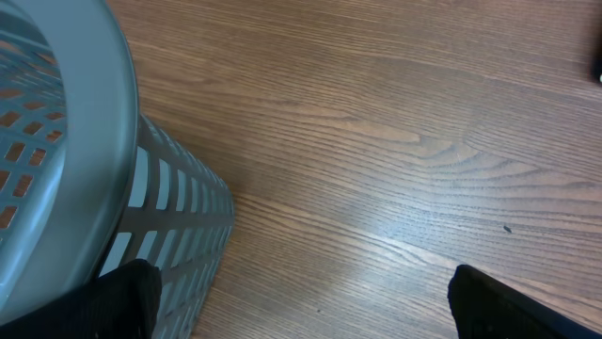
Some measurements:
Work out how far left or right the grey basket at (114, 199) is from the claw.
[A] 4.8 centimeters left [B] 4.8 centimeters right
[A]
